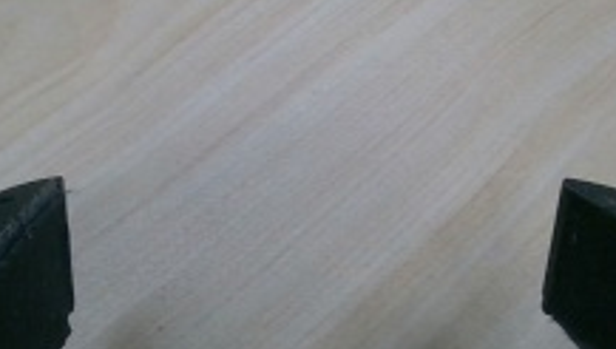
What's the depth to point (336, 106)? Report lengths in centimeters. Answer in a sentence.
Seen from the camera, point (336, 106) lies at a depth of 14.5 centimeters.
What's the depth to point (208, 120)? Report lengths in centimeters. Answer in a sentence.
Seen from the camera, point (208, 120) lies at a depth of 13.9 centimeters.
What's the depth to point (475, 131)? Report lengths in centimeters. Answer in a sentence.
Seen from the camera, point (475, 131) lies at a depth of 14.5 centimeters.
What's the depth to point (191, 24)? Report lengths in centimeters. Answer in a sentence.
Seen from the camera, point (191, 24) lies at a depth of 15.3 centimeters.
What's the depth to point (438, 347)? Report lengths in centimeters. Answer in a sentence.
Seen from the camera, point (438, 347) lies at a depth of 12.0 centimeters.
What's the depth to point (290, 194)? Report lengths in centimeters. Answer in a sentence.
Seen from the camera, point (290, 194) lies at a depth of 13.2 centimeters.
